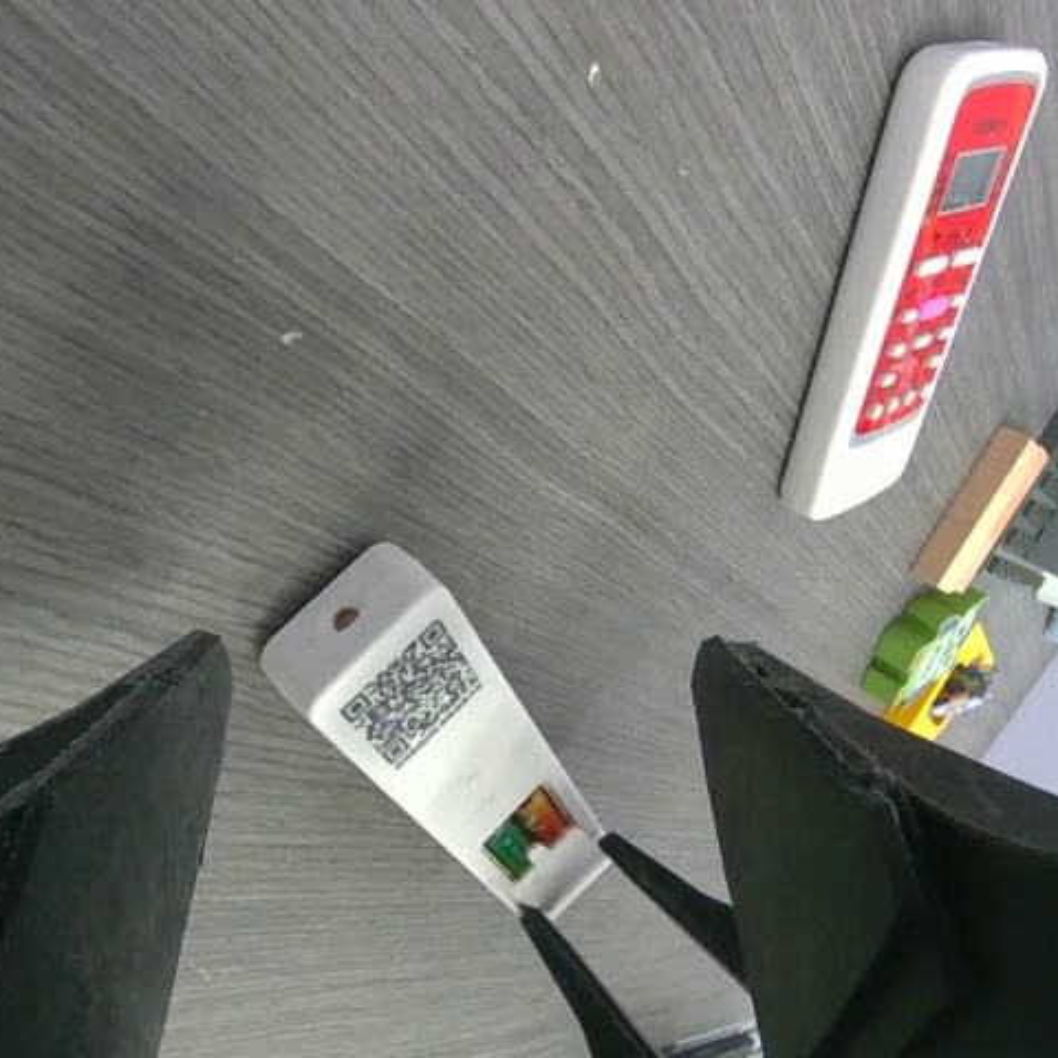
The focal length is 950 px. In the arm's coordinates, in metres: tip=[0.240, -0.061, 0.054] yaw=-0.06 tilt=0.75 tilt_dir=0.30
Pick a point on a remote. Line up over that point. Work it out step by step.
Remote: at (966, 93)
Where the gripper would land: (316, 520)
Error right in the picture ≈ 0.177 m
Error up in the picture ≈ 0.055 m
Picture right, in the arm's axes = (cos(yaw), sin(yaw)) = (cos(-0.06), sin(-0.06)) = (0.998, -0.060)
Picture up, in the arm's axes = (-sin(yaw), cos(yaw)) = (0.060, 0.998)
Move = error right × picture right + error up × picture up = 0.177 × (0.998, -0.060) + 0.055 × (0.060, 0.998) = (0.180, 0.044) m
New position = tip + move = (0.240, -0.061) + (0.180, 0.044) = (0.420, -0.017) m
Length of the move = √(0.180² + 0.044²) = 0.185 m
Lined up to begin with (within 0.02 m)? 0.185 ≥ 0.02, so no
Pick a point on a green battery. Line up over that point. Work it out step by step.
Green battery: at (505, 847)
Where the gripper would land: (316, 520)
Error right in the picture ≈ 0.032 m
Error up in the picture ≈ -0.108 m
Picture right, in the arm's axes = (cos(yaw), sin(yaw)) = (cos(-0.06), sin(-0.06)) = (0.998, -0.060)
Picture up, in the arm's axes = (-sin(yaw), cos(yaw)) = (0.060, 0.998)
Move = error right × picture right + error up × picture up = 0.032 × (0.998, -0.060) + (-0.108) × (0.060, 0.998) = (0.025, -0.110) m
New position = tip + move = (0.240, -0.061) + (0.025, -0.110) = (0.265, -0.171) m
Length of the move = √(0.025² + (-0.110)²) = 0.113 m
Lined up to begin with (within 0.02 m)? 0.113 ≥ 0.02, so no
